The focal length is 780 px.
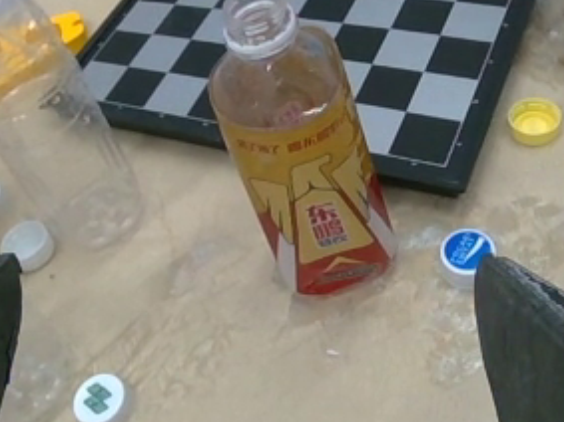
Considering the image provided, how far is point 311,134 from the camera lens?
13.09 inches

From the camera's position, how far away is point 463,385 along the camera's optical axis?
388mm

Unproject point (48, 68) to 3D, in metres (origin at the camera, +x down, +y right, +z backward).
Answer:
(-0.074, -0.121, -0.400)

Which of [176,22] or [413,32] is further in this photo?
[176,22]

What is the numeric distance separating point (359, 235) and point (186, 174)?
0.531 ft

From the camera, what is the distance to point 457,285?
41.8 cm

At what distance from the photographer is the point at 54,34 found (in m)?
0.406

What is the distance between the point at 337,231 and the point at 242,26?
0.123 meters

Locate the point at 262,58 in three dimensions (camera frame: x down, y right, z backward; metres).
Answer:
(-0.063, -0.008, -0.315)

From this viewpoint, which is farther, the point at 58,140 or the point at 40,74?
the point at 58,140

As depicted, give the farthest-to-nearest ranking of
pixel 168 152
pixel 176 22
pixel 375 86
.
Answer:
pixel 176 22, pixel 168 152, pixel 375 86

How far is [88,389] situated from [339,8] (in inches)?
12.08

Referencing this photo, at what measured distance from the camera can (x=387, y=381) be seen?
39.8cm

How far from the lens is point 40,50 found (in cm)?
39.3

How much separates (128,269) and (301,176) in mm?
172

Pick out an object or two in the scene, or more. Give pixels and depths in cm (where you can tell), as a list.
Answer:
- yellow cap [537,122]: 47.0 cm
- blue cap [465,251]
- amber-brown bottle [301,158]: 34.1 cm

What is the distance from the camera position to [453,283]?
1.376 ft

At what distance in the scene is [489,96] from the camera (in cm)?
47.0
